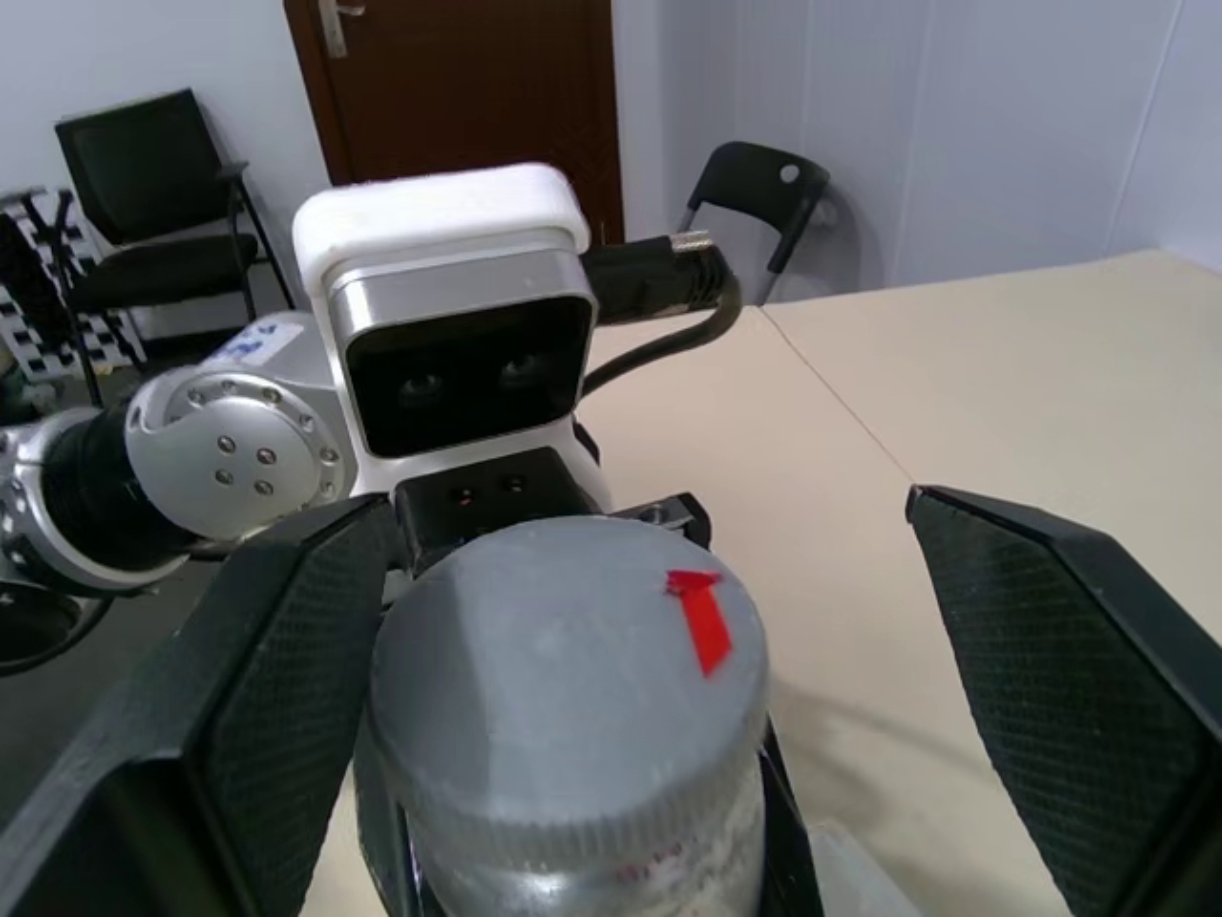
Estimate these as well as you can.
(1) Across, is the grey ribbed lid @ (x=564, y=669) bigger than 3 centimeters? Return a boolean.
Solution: true
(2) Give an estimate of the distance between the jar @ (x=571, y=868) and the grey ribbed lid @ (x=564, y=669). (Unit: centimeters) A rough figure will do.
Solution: 2 centimeters
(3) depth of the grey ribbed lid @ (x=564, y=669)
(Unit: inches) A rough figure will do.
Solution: 3 inches
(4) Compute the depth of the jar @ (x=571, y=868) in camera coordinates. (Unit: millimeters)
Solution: 68 millimeters
